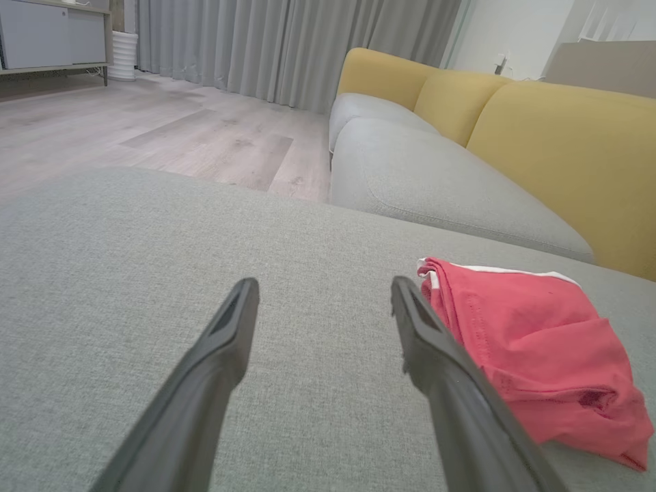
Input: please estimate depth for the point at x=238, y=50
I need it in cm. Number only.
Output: 340.4
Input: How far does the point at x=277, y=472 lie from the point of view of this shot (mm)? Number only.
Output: 168
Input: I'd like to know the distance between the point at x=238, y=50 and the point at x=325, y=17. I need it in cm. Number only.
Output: 92.7
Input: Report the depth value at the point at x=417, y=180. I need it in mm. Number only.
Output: 772
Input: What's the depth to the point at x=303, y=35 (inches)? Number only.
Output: 131.3
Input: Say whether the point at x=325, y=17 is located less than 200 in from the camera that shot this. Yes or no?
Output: Yes.
